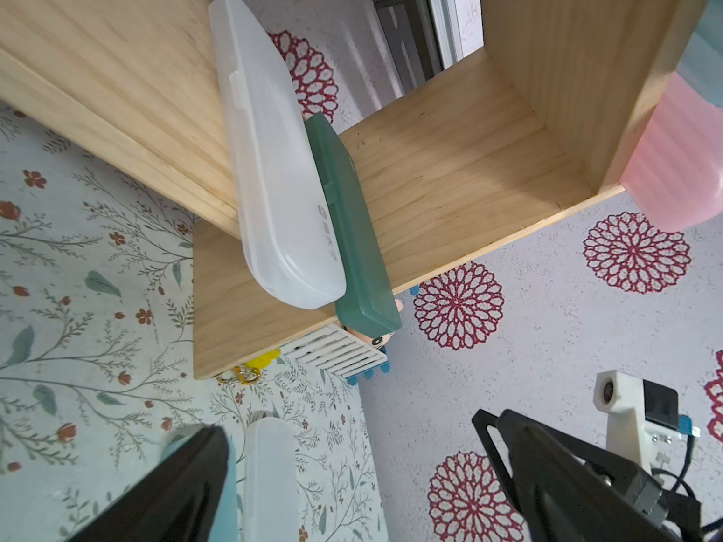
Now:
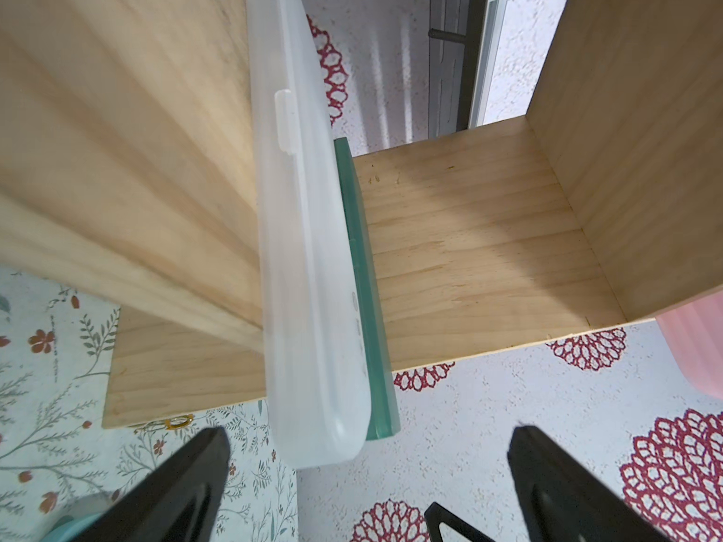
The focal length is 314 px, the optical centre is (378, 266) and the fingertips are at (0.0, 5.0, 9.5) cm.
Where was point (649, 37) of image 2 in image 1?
out of view
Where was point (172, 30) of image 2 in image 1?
[150, 46]
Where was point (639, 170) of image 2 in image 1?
[557, 51]
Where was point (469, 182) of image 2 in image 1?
[440, 120]
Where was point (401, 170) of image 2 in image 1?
[381, 129]
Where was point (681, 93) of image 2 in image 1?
out of view
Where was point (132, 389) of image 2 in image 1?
[209, 348]
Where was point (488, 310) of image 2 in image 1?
[467, 219]
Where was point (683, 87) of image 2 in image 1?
out of view
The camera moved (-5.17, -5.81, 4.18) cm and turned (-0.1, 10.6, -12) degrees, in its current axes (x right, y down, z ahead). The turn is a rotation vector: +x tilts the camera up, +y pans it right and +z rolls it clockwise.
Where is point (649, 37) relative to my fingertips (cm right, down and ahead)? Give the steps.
Same point in image 1: out of view, so can't triangulate
Depth by eye ≈ 16.3 cm
Right of the camera ≈ 14.2 cm
Down from the camera ≈ -11.2 cm
Offset = (right, down, depth) - fingertips = (14.2, -11.2, 16.3) - (0.0, 5.0, 9.5) = (14.2, -16.2, 6.8) cm
Is that point where the fingertips would close? no
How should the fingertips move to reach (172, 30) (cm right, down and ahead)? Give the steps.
Same point in image 1: (150, 46)
Lens distortion: small, but non-square pixels can throw off triangulation
Depth by eye ≈ 8.3 cm
Right of the camera ≈ -5.5 cm
Down from the camera ≈ -5.9 cm
Offset = (right, down, depth) - fingertips = (-5.5, -5.9, 8.3) - (0.0, 5.0, 9.5) = (-5.5, -10.9, -1.2) cm
Is that point where the fingertips would close? no
